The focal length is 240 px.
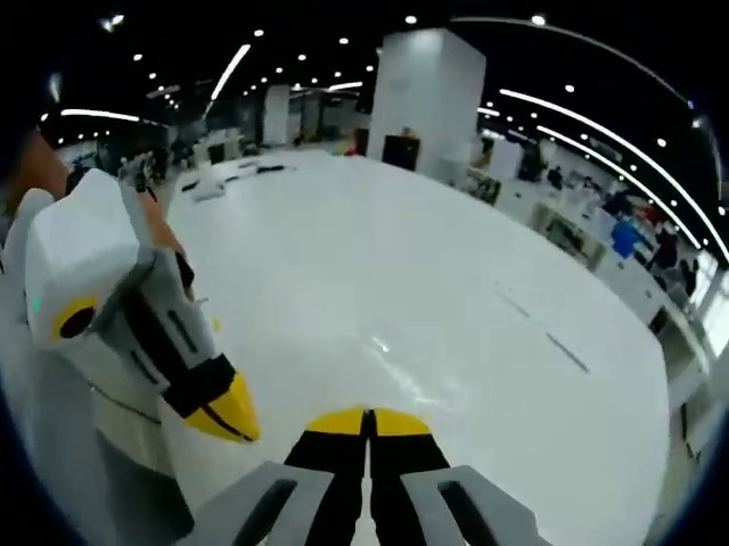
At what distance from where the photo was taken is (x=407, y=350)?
0.21 meters

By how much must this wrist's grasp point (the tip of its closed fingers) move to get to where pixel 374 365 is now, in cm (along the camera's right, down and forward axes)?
(-0.3, 1.2, 7.8)

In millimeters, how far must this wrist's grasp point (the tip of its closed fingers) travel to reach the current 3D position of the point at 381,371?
76

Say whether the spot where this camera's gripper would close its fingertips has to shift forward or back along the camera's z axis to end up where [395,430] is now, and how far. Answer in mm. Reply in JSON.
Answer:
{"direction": "back", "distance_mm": 43}

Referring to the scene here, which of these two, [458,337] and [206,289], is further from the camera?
[206,289]

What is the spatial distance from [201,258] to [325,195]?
240mm

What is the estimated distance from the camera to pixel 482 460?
142 mm

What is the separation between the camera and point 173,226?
411 millimetres

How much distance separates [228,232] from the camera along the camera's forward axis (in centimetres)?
35.8

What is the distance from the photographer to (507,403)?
0.17 metres

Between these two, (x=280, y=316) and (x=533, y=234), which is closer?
(x=280, y=316)

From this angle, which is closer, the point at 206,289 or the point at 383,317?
the point at 383,317

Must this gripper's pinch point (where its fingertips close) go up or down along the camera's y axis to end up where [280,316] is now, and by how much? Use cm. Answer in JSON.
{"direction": "up", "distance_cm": 2.7}

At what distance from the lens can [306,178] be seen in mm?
461

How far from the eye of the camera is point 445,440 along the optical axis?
15.8 cm

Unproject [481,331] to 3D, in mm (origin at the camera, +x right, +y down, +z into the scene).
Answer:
(116, 42, 218)

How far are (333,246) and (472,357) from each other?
0.21 m

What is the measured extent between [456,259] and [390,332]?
0.13 metres

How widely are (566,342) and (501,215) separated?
23.7 centimetres

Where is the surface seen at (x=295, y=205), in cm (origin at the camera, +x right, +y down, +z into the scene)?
(-11.9, -14.7, 38.8)

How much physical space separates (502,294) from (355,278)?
17.1 cm

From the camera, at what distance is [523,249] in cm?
29.0

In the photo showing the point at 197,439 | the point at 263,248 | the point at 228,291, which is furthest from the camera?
the point at 263,248

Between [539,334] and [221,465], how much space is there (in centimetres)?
33.9

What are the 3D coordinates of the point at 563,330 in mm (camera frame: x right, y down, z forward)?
(229, 47, 205)

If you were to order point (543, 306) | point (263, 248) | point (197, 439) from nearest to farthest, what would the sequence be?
point (197, 439), point (543, 306), point (263, 248)

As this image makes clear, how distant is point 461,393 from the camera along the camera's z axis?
18.2 cm
